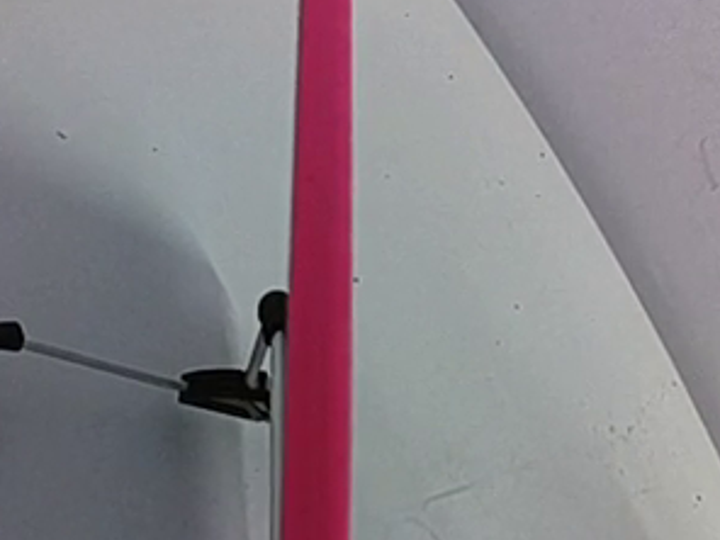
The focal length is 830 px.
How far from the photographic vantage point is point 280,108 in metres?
0.51

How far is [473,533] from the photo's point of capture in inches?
17.59

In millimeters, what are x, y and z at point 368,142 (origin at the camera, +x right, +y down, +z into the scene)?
(6, -86, 553)

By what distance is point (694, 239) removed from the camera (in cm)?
70.7

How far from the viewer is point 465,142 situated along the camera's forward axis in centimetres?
64.0

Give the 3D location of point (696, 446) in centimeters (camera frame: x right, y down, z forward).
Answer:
(29.8, 14.8, 67.6)

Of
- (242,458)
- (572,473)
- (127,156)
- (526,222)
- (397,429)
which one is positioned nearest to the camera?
(242,458)

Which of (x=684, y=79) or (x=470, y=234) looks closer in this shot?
(x=470, y=234)

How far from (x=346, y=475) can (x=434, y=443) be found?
39.8cm

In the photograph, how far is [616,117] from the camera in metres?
0.72

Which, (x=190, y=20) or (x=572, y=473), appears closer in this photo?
(x=190, y=20)

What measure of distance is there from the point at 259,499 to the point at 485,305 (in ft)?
0.79

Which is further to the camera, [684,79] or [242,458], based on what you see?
[684,79]

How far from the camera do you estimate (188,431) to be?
1.179ft

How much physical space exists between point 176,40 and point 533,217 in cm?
31.9

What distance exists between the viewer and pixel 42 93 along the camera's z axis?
0.39 meters

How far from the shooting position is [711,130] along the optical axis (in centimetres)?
67.6

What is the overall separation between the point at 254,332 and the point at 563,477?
244 mm

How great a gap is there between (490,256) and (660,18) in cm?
29.1

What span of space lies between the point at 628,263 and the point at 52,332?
565 millimetres

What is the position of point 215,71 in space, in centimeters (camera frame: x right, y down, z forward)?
(-8.6, -12.1, 48.9)

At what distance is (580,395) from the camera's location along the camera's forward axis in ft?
1.91

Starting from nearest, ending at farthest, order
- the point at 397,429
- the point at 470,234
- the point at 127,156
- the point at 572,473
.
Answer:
the point at 127,156 < the point at 397,429 < the point at 572,473 < the point at 470,234
